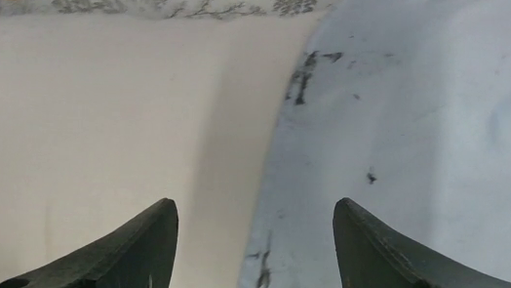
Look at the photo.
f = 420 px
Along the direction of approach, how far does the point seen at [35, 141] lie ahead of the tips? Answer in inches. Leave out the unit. 3.1
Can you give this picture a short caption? A blurry close-up of a beige surface beside a grey-blue one with dark marks, with two dark gripper fingers at the bottom.
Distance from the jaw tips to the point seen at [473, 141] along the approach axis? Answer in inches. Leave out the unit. 1.8
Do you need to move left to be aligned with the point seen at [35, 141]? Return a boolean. True
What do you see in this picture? I see a plain beige area on the left, a grey-blue area with scattered dark marks on the right, a mottled strip along the top and my two dark gripper fingers at the bottom edge.
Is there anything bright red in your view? No, nothing bright red is visible.
